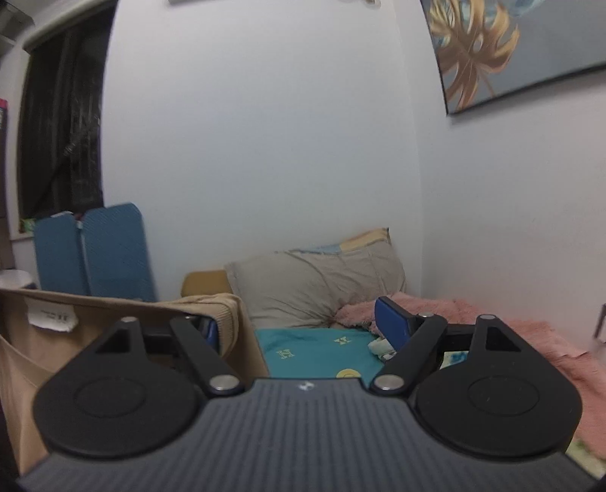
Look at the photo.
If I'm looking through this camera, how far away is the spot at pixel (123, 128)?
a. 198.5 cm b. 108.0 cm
b. 108.0 cm
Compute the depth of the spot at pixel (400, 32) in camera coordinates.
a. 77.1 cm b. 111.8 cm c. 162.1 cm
b. 111.8 cm
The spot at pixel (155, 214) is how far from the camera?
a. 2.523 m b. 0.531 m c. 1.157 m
c. 1.157 m
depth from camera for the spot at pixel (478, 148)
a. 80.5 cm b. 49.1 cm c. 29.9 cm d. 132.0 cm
a. 80.5 cm
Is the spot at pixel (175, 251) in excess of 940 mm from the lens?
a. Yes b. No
a. Yes
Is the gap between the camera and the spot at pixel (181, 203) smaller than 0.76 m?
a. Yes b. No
b. No
